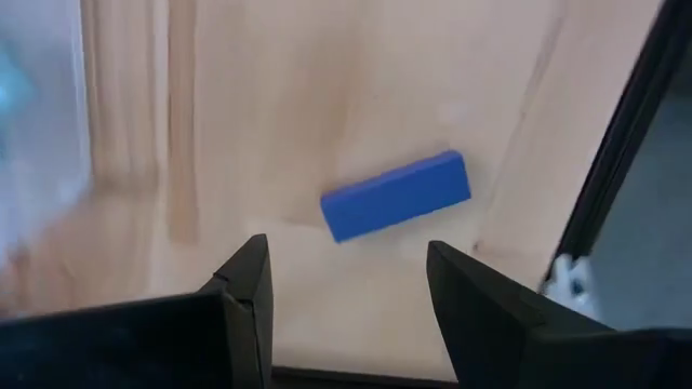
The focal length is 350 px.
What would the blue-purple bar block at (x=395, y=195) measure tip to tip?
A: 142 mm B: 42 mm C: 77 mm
C
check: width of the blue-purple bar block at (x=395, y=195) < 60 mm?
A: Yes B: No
A
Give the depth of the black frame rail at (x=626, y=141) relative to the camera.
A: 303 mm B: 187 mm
B
